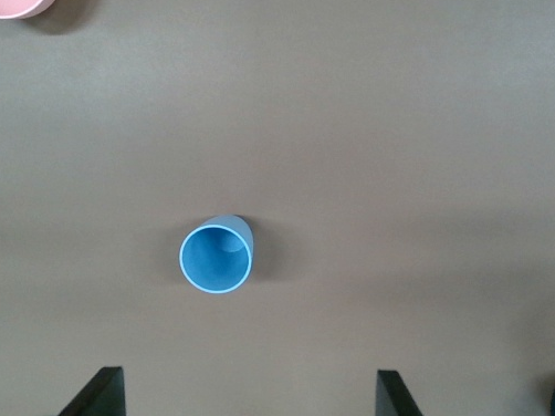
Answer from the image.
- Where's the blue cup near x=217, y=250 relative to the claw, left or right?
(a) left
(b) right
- (a) left
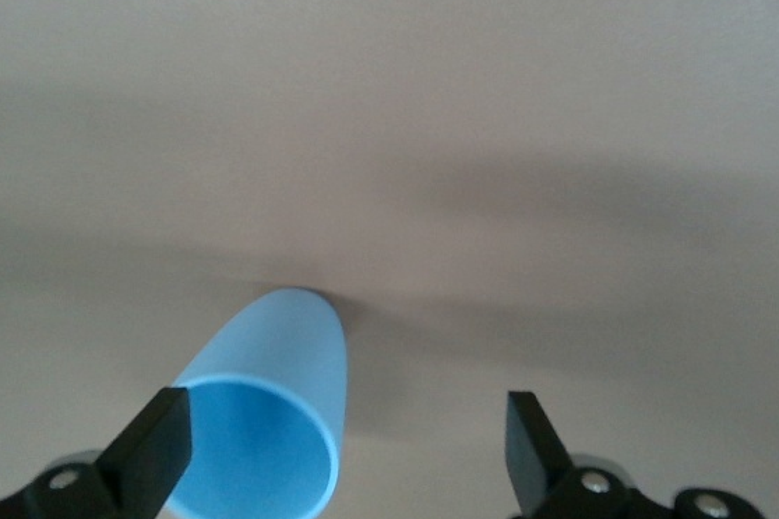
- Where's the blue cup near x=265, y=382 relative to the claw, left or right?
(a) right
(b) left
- (b) left
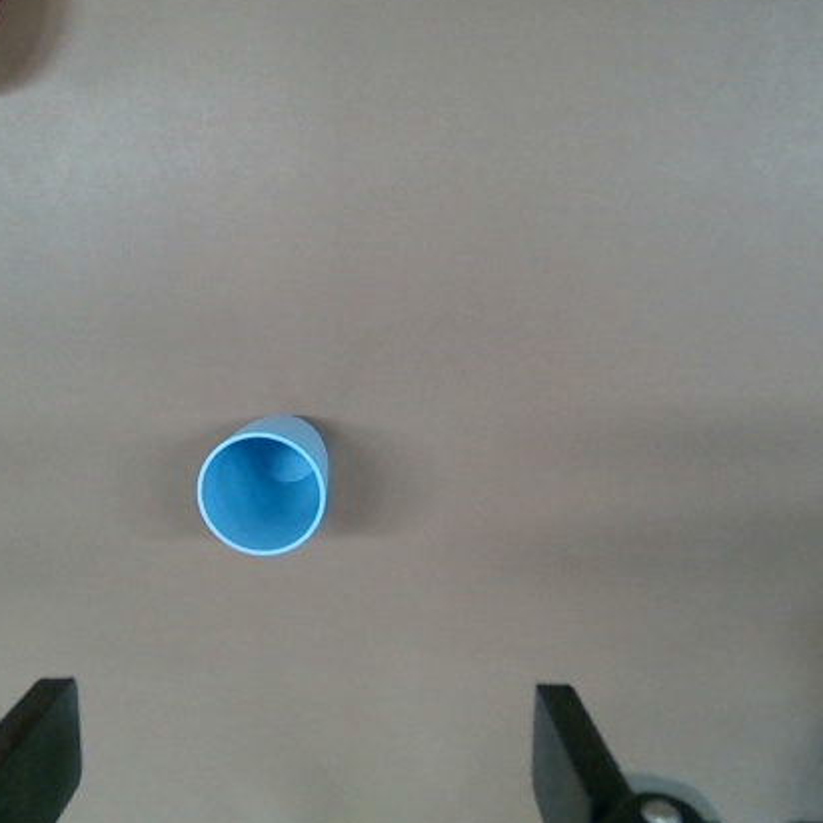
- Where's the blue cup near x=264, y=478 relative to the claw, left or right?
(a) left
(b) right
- (a) left
